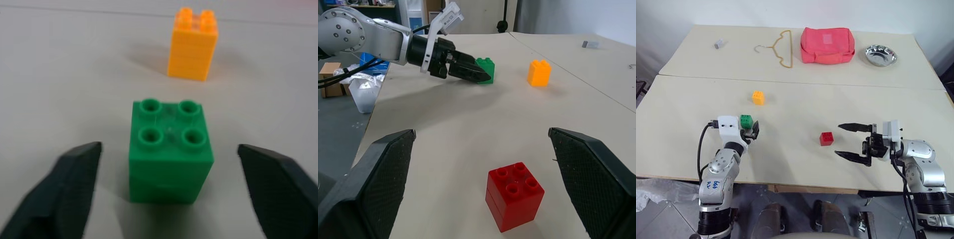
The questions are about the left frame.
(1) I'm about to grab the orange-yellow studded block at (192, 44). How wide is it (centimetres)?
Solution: 3.3 centimetres.
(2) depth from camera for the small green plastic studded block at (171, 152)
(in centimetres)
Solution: 8.7 centimetres.
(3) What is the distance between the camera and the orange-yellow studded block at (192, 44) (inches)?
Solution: 6.5 inches.
